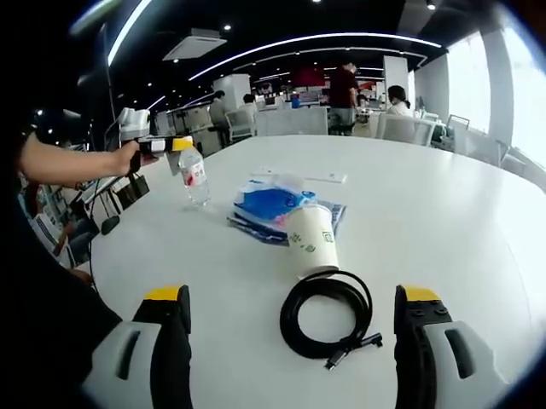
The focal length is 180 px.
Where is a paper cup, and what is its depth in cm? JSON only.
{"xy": [313, 255], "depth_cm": 20.0}
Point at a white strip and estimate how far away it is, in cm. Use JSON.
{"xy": [217, 66], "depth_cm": 355.1}
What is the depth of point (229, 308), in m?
0.204
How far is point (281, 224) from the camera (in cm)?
29.8
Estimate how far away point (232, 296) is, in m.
0.219
